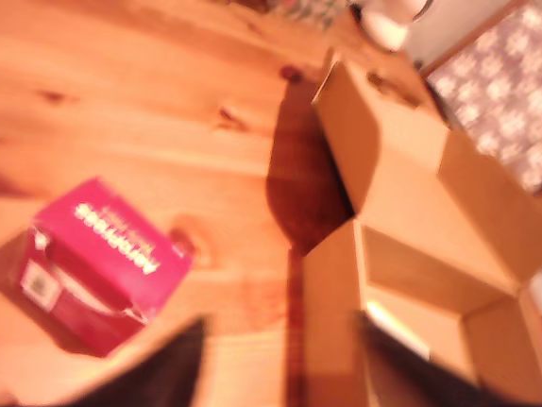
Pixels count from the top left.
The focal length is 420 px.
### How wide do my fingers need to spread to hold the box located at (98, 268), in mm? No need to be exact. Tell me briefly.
The physical width of the box located at (98, 268) comes out to 66 mm.

